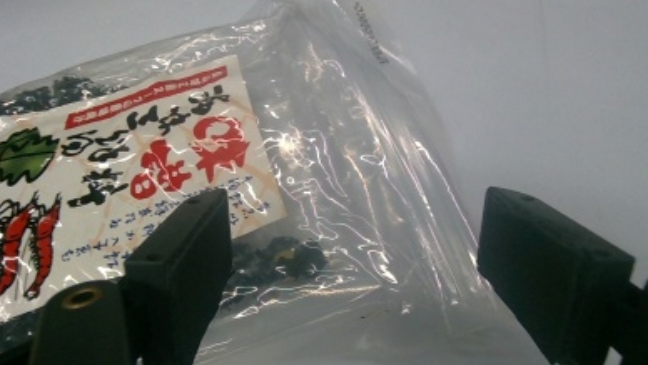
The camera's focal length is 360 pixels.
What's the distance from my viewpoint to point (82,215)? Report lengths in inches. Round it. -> 5 inches.
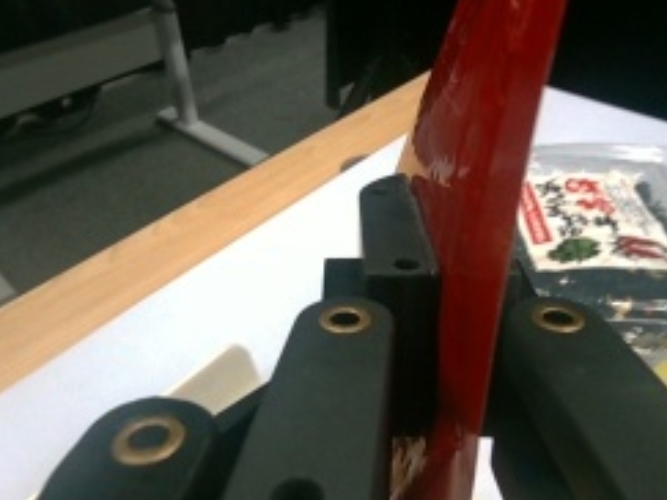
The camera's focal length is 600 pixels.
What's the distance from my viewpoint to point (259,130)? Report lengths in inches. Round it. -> 77 inches.
